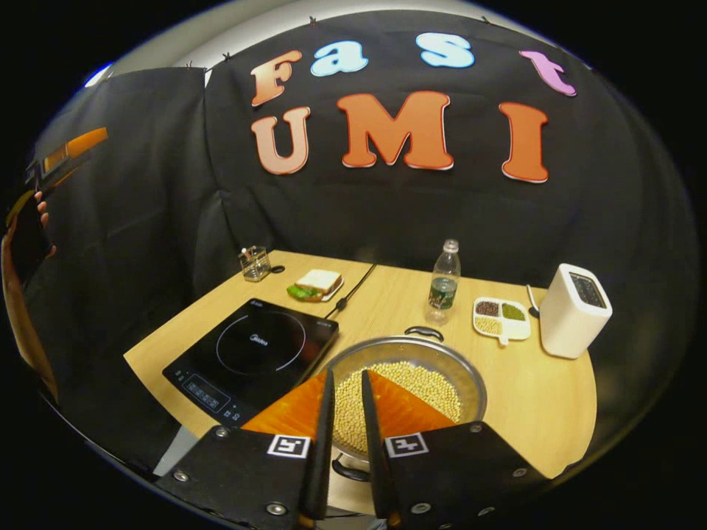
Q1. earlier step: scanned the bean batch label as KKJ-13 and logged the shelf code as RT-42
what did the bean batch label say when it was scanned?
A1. KKJ-13

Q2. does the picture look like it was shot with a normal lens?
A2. no, it's a wide fisheye view with curved edges and dark corners.

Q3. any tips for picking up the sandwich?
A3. grip it gently from the sides so the bread doesn't squash and the filling stays in.

Q4. Which is farther from the spot the photo was taken from, the induction cooktop at column 250, row 354 or the sandwich at column 317, row 284? Reply in plain English.
A4. The sandwich is further away.

Q5. Straight-line distance, the sandwich at column 317, row 284 to the pot at column 461, row 372 (centimeters)? Reply in plain English.
A5. Just about 49 centimetres.

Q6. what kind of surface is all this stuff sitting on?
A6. a light wooden table

